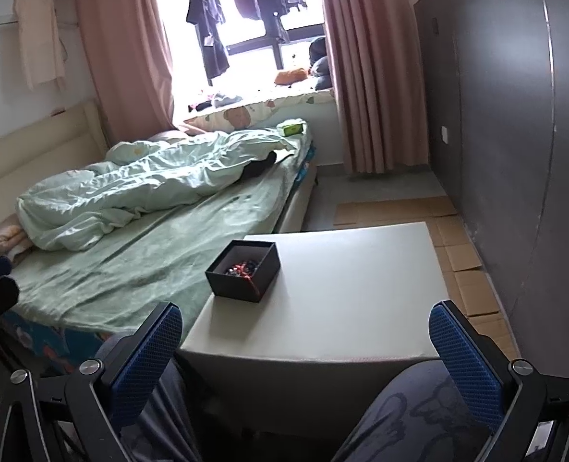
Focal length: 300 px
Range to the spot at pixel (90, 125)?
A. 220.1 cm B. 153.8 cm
A.
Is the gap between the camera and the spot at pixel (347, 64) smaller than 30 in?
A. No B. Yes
A.
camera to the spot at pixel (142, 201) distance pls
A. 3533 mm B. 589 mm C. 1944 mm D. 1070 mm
D.
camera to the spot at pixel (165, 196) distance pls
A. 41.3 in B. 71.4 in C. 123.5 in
A.
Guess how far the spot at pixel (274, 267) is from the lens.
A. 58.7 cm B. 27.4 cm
A.
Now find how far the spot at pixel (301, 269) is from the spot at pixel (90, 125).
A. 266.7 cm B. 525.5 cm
A.
